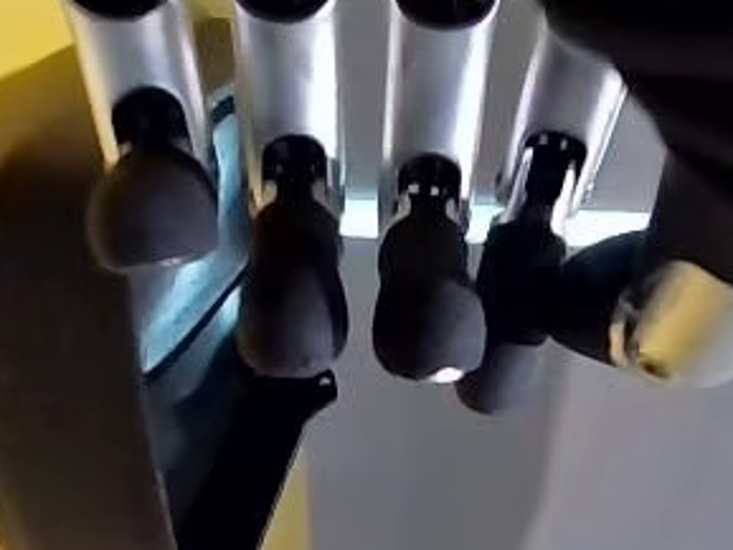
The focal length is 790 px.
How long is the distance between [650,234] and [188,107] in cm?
6.7

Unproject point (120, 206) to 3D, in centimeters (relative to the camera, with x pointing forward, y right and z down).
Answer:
(11.0, -3.3, -0.9)

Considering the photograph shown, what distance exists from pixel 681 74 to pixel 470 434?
77.3cm

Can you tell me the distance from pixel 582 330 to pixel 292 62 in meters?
0.056

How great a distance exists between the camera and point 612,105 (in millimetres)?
122

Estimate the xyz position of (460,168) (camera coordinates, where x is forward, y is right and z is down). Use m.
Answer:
(0.126, 0.014, -0.016)

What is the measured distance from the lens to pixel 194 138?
0.120 m

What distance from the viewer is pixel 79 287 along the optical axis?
0.528ft

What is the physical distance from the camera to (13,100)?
18.1 cm

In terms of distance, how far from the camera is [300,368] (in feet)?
0.380

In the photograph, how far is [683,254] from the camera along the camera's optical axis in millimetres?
80

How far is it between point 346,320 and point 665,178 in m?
0.054

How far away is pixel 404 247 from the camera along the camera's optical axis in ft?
0.379

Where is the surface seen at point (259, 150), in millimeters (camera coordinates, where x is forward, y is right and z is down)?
(129, -17, -19)

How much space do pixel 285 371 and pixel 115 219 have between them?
31 mm

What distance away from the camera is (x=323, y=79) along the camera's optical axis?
0.127 meters

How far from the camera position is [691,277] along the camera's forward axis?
81 millimetres
